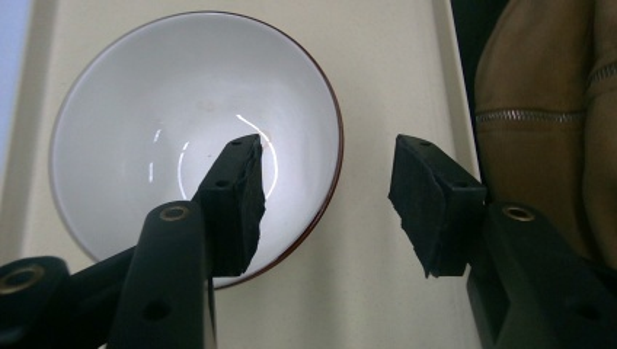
dist pixel (397, 288) to pixel (348, 210) (meters):
0.050
camera depth of pixel (133, 63) (meters):
0.150
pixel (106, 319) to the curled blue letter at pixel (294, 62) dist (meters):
not in frame
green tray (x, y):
no green tray visible
white bowl pixel:
(166, 109)
cream tray in view:
Y
